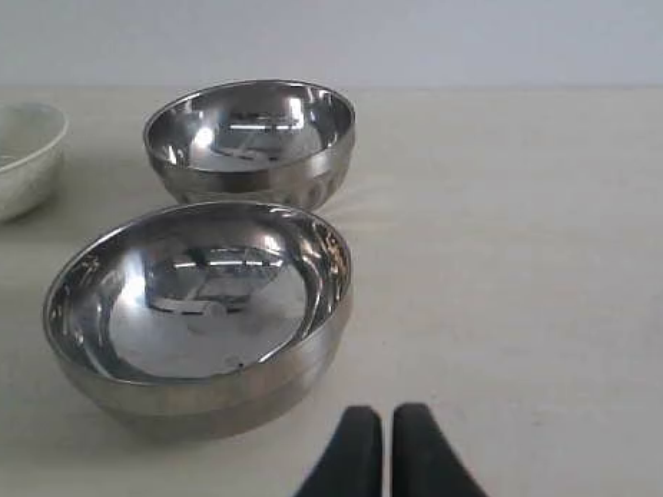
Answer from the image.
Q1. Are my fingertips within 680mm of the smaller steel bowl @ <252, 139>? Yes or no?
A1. Yes.

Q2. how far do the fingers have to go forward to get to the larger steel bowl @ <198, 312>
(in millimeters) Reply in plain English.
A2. The forward offset of the larger steel bowl @ <198, 312> from the gripper's fingertips along the gripper's axis is 254mm.

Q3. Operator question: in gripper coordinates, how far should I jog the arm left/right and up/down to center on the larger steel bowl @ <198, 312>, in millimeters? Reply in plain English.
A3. The in-plane displacement from the gripper axis to the larger steel bowl @ <198, 312> amounts to 103mm left and 88mm down.

